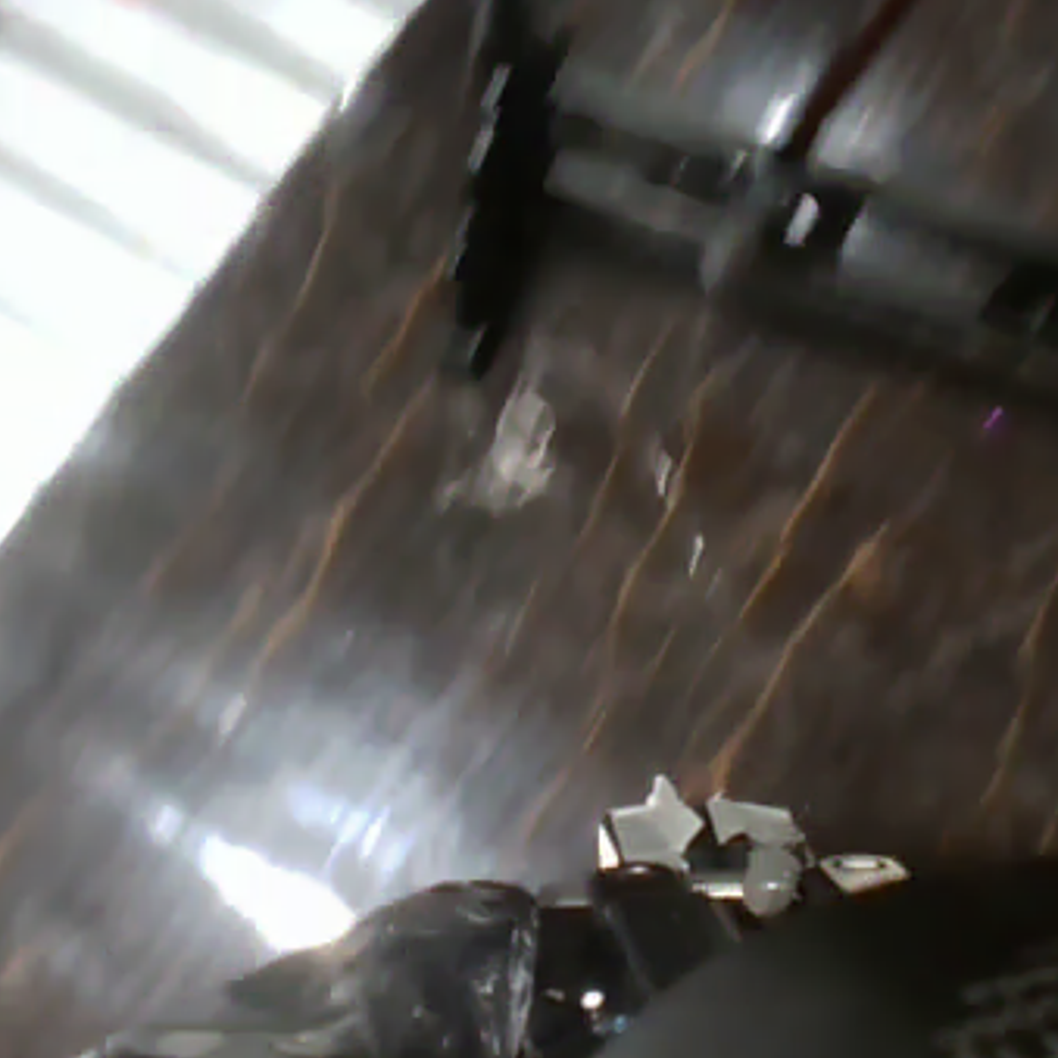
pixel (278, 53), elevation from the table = 0.0cm.
